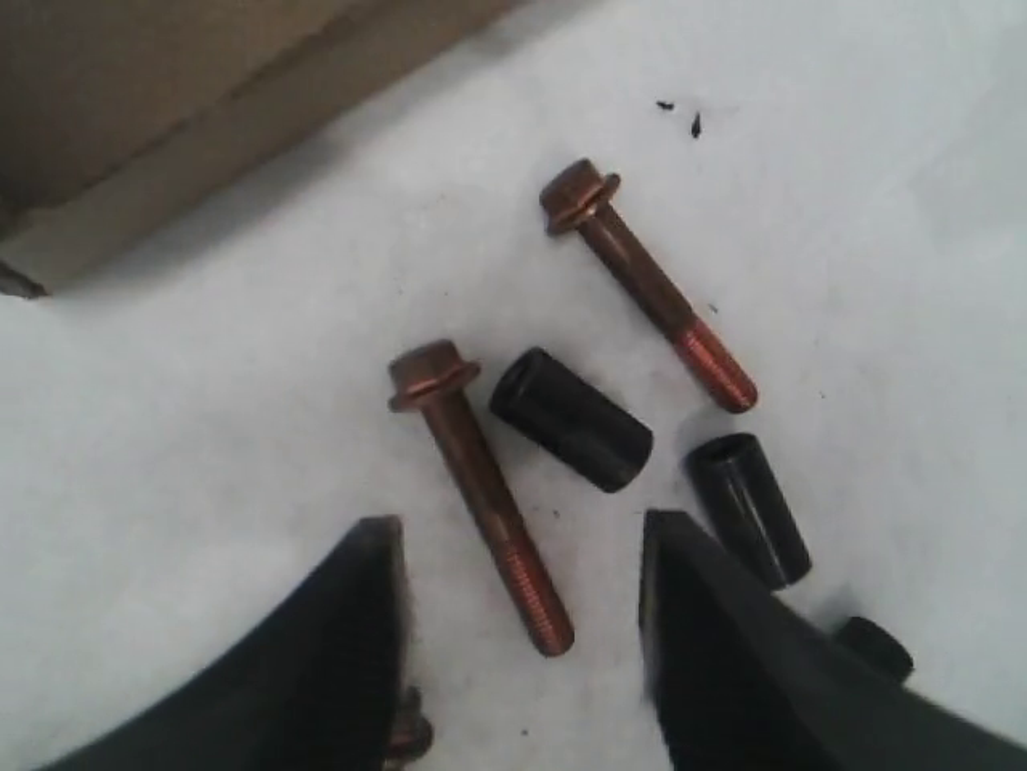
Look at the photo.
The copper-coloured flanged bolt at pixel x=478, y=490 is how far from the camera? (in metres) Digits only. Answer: 0.169
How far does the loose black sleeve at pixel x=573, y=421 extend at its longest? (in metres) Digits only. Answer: 0.037
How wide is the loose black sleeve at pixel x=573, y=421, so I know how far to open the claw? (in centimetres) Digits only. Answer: 1.7
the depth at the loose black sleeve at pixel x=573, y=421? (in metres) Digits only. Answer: 0.170
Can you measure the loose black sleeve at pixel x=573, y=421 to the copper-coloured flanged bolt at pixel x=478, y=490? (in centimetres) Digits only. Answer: 2.5
